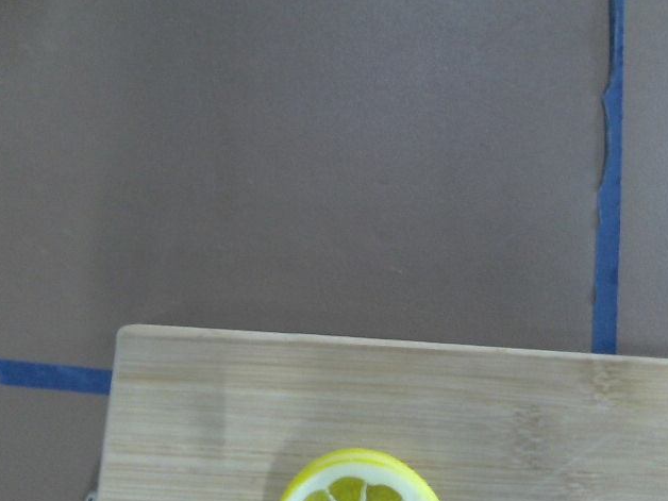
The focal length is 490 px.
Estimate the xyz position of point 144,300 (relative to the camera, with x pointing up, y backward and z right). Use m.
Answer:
(-0.021, -0.206, -0.079)

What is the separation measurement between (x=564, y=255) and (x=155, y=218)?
0.175 m

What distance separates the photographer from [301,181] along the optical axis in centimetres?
21.3

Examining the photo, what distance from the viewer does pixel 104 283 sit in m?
0.207

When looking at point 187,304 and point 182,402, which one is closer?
point 182,402

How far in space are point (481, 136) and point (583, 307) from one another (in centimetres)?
8.5

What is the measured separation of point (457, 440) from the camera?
179 millimetres

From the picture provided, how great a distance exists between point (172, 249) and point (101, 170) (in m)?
0.047

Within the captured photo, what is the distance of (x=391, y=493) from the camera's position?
0.513 ft

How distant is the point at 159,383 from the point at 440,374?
0.340 feet

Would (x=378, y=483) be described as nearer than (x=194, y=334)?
Yes

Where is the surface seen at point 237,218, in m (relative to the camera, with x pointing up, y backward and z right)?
(0.014, -0.211, -0.041)

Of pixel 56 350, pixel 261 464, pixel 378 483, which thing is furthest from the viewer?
pixel 56 350

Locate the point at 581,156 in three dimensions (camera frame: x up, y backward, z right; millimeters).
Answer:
(41, -216, 109)

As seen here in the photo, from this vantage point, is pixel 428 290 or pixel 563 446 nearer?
pixel 563 446

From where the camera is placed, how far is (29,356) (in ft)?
0.664

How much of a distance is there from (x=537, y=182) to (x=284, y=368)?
134 millimetres

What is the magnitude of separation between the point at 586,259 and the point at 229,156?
160 mm

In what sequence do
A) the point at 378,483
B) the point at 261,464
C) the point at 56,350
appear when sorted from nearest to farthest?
the point at 378,483, the point at 261,464, the point at 56,350

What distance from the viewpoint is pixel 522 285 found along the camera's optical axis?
0.683ft

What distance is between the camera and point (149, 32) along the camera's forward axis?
0.222 meters

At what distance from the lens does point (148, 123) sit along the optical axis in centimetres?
21.6

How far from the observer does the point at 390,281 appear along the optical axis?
20.8 cm
